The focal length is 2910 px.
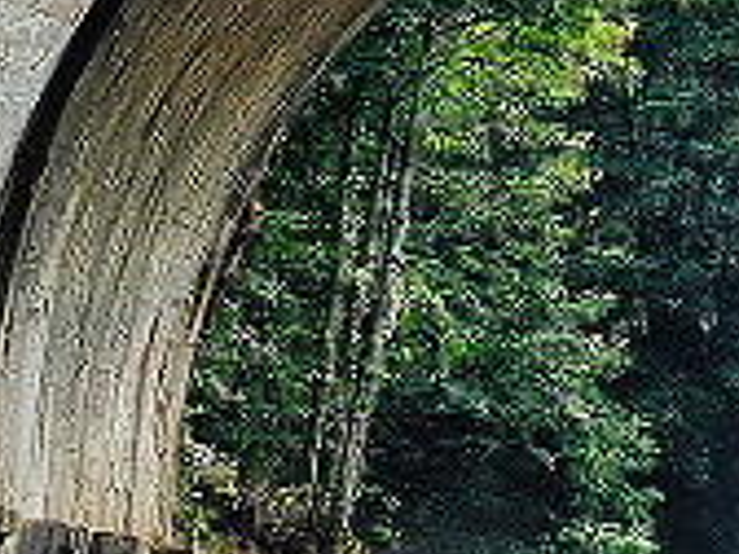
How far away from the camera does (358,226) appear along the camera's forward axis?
28.9 metres

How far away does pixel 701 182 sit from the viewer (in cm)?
3938

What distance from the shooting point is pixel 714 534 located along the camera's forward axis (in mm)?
41827

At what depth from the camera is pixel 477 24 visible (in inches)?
1094

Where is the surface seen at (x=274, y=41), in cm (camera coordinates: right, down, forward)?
(-48, -124, 1562)

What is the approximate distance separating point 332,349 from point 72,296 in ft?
42.1

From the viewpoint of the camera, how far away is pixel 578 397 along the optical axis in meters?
34.1

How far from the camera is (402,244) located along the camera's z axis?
92.0ft

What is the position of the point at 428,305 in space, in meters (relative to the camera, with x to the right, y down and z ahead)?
(0.63, 0.29, 30.10)

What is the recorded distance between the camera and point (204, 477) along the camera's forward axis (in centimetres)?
2358

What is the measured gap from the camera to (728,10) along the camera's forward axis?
3838cm

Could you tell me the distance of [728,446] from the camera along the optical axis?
41735 mm

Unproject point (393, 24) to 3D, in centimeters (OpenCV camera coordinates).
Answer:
(24, -233, 2700)
